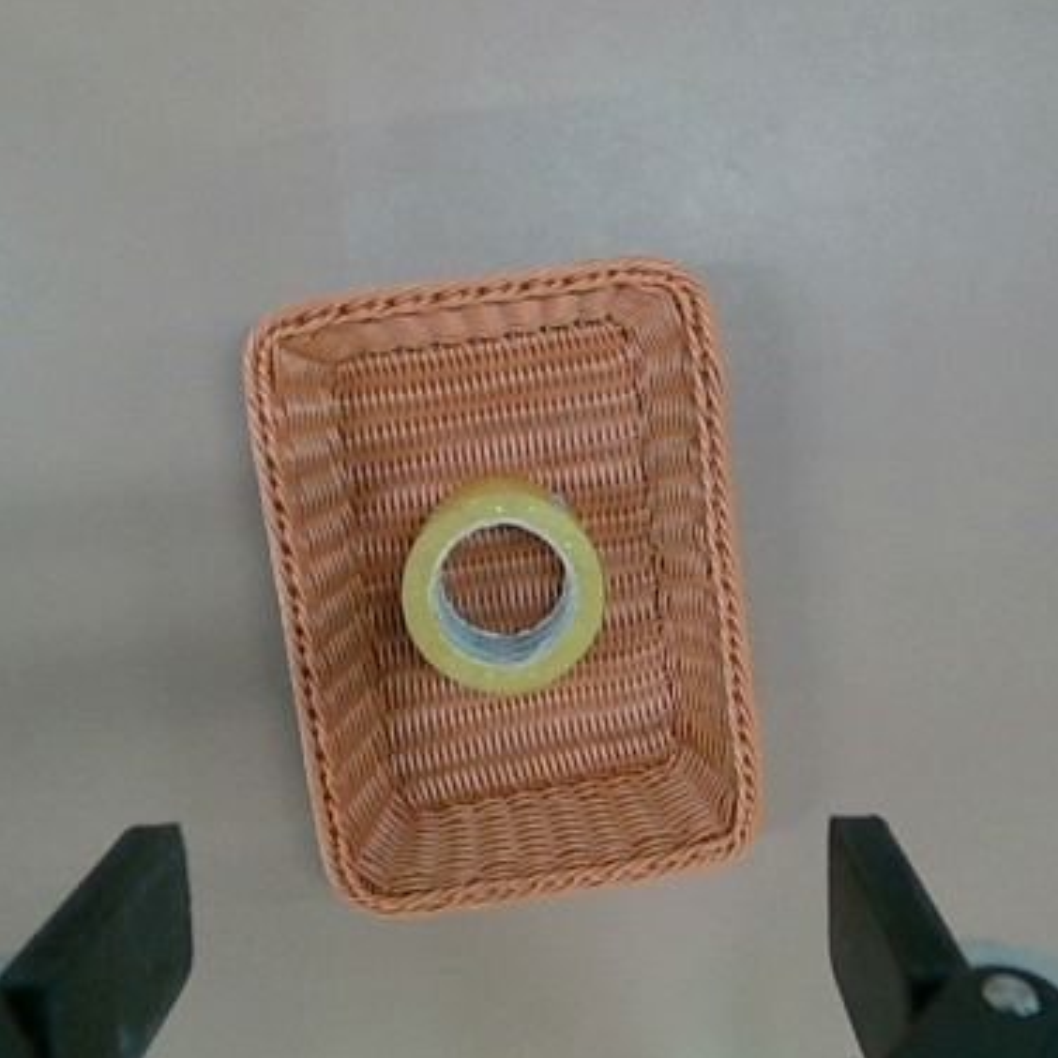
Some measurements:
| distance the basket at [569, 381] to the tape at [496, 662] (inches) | 6.4 |
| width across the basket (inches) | 9.4 |
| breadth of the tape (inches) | 4.3 |
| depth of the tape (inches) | 23.8 |
